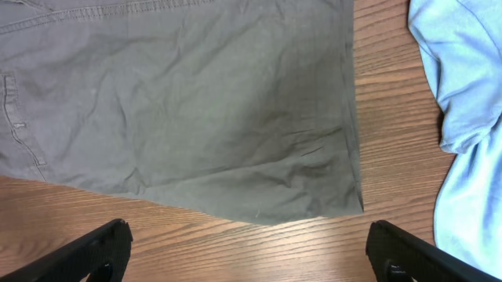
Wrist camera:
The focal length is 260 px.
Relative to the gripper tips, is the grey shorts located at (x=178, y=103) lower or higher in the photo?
Higher.
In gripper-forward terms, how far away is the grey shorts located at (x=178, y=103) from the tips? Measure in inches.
Approximately 9.6in.
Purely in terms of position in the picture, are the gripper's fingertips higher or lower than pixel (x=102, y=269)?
Higher.
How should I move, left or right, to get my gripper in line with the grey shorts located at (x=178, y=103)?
Left.
